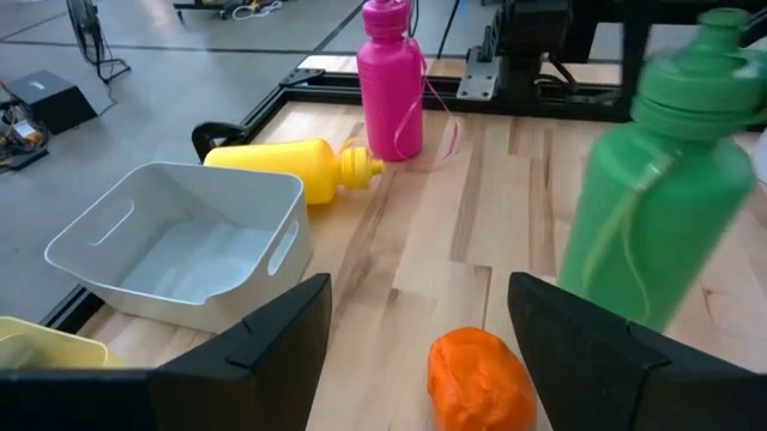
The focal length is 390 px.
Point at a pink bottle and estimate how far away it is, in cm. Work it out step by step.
Position in the image: (390, 58)
Edge pixels: (360, 80), (421, 80)
Span in the image = 421 - 360 = 61 px
Actual span: about 6.9 cm
Distance from the camera = focal length * actual span / span in the image = 390 * 6.9 / 61 = 44.1 cm
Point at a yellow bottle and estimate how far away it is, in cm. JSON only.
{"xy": [305, 159], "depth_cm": 41.3}
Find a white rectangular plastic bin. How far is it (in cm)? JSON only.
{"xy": [187, 247], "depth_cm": 41.5}
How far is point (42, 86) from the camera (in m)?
2.543
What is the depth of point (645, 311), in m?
0.227
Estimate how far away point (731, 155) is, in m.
0.178
